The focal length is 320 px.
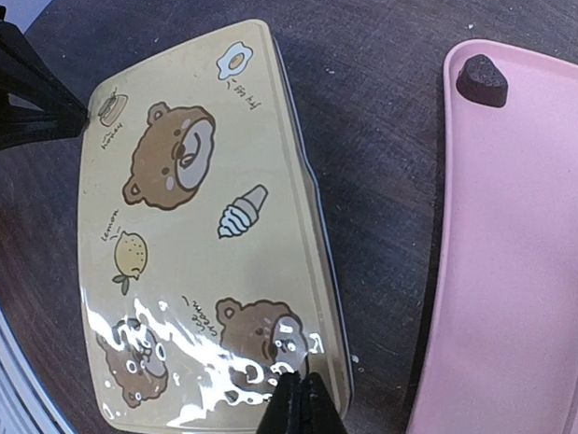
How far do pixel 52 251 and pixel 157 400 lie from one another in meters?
0.17

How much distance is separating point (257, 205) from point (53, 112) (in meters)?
0.12

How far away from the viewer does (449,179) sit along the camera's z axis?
141 mm

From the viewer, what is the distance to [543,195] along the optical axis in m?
0.14

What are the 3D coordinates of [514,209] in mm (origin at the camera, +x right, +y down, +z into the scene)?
(122, -4, 141)

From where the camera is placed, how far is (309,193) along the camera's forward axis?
0.12m

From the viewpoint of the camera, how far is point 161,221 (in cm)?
12.7

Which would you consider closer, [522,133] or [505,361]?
[505,361]

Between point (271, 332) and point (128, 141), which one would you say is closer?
point (271, 332)

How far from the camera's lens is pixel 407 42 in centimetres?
17.8

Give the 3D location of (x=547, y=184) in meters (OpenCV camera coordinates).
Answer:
(0.148, -0.019, 0.138)

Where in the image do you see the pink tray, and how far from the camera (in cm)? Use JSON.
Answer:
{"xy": [525, 273], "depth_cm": 13.2}

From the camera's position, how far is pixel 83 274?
128mm

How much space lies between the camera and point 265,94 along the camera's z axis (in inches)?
5.01

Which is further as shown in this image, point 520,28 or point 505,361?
point 520,28

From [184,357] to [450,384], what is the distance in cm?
12.6

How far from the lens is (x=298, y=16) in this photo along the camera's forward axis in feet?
0.66

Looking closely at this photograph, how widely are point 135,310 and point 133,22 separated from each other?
277 mm
